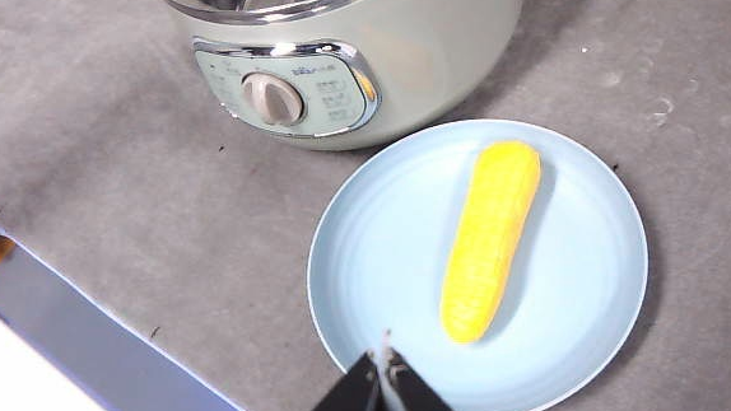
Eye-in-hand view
**Question:** Which way should the camera pan to push the yellow-orange corn out of the frame as quickly as possible: left or right?
**Answer:** Left

**Question:** If someone looks at this photo as it is, which side, right or left, should they search for the yellow-orange corn?
**Answer:** Right

